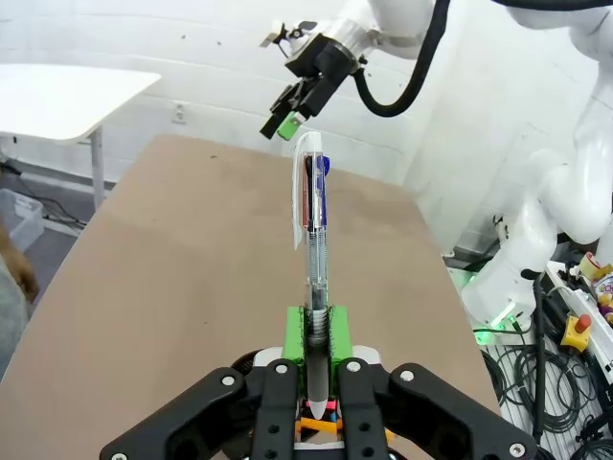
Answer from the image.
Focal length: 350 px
(1) Depth to the surface at (314,333), please. In centimeters, please.
Solution: 14 cm
(2) Next, the distance between the pen located at (313,205) and the surface at (244,286). In centimeters, please.
Solution: 32 cm
(3) I want to know how far the pen located at (313,205) is from the camera. In centimeters, please.
Solution: 13 cm
(4) Depth of the surface at (477,294) from the viewer (centimeters)?
Solution: 70 cm
(5) More than 300 cm between the camera and the surface at (45,266)? Answer yes or no.
Solution: no
(6) I'd like the distance from the camera to the surface at (278,223). In centimeters, please.
Solution: 56 cm
